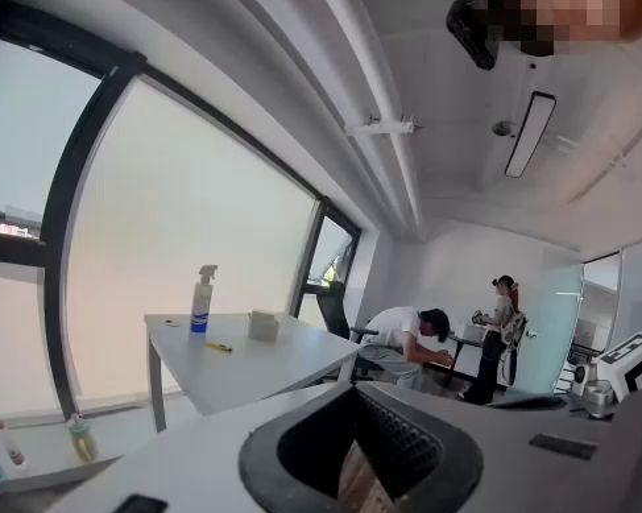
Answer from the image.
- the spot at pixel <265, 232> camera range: 1.5 m
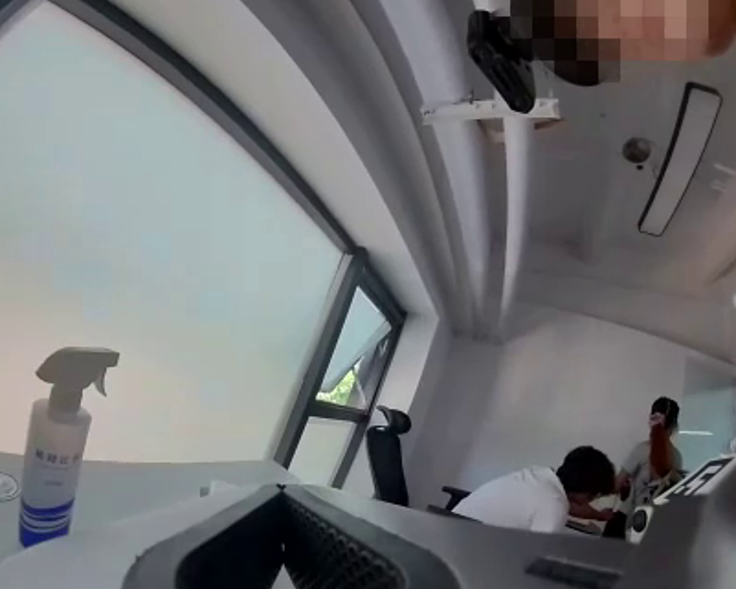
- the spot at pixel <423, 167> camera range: 1.2 m
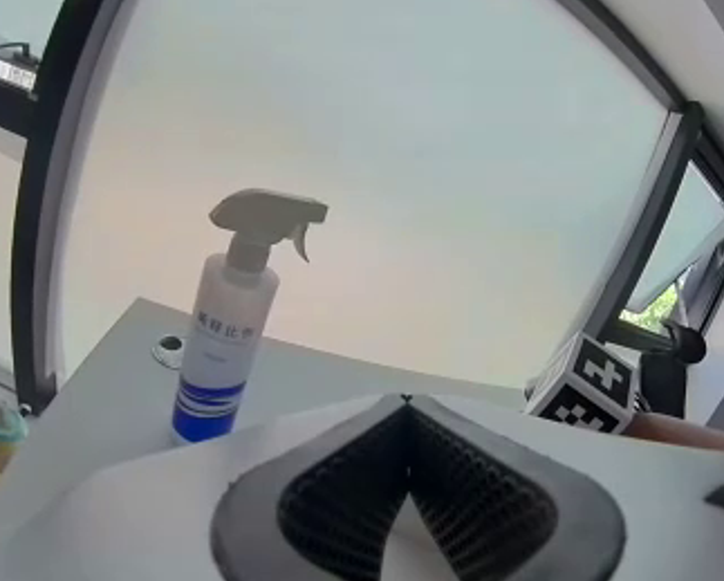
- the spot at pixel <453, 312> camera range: 1.0 m
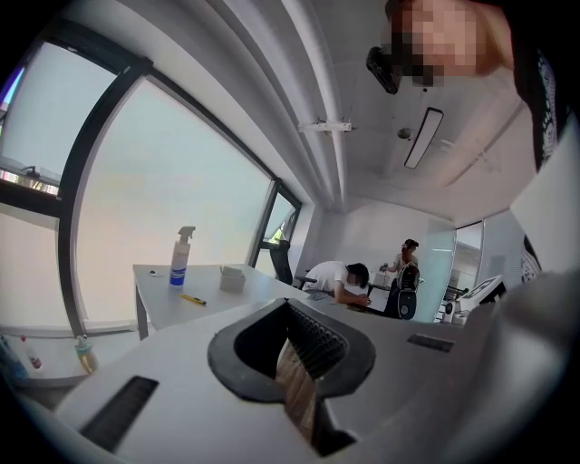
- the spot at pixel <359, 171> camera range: 3.0 m
